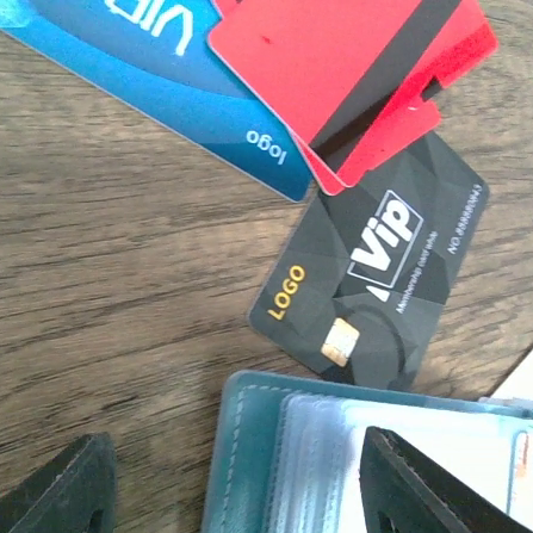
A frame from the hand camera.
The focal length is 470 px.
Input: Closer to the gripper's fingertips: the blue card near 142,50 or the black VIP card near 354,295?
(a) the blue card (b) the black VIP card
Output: b
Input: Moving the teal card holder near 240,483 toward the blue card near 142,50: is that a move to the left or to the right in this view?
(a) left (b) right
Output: a
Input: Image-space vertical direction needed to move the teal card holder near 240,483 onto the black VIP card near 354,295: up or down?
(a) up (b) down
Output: a
